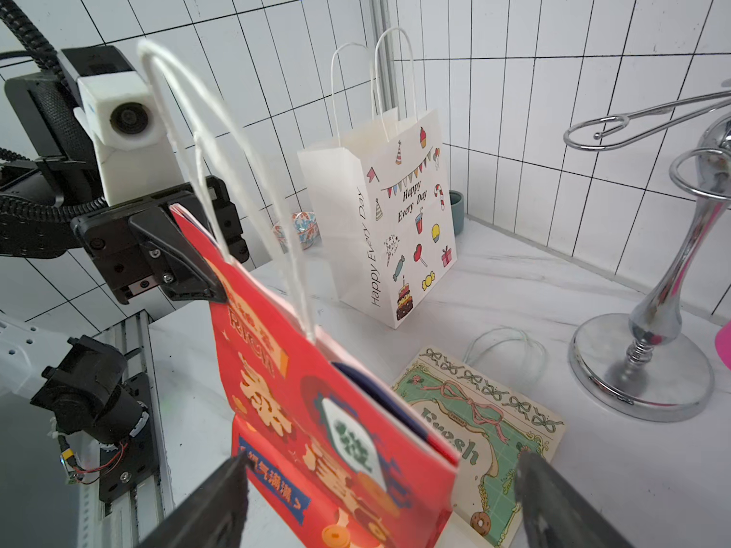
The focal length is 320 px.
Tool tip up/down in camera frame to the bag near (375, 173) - up
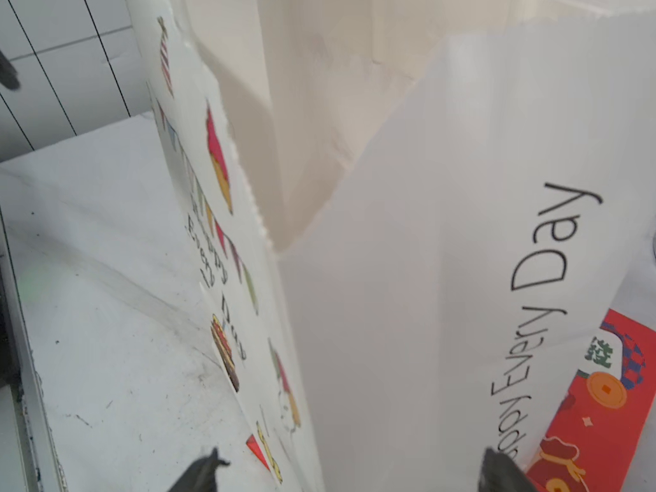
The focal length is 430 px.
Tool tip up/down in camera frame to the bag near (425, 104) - up
